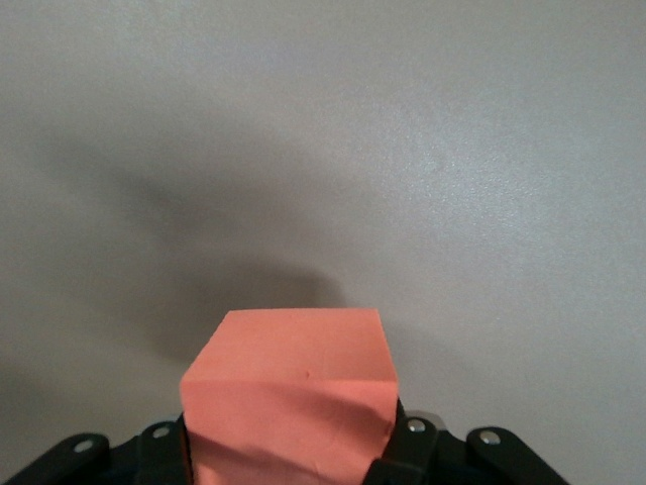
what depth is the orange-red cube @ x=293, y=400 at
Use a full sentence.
The distance from the camera to the orange-red cube @ x=293, y=400 is 10.6 cm.
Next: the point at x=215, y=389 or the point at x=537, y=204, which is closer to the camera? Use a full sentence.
Out of the point at x=215, y=389 and the point at x=537, y=204, closest to the camera is the point at x=215, y=389.
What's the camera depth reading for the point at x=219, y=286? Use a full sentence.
The depth of the point at x=219, y=286 is 21.7 cm.
